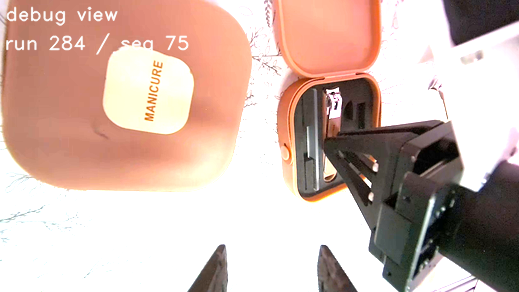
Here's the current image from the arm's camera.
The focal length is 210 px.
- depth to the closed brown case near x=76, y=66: 9.6 cm
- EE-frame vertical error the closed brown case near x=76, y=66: 6.9 cm up
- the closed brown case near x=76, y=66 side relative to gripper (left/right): left
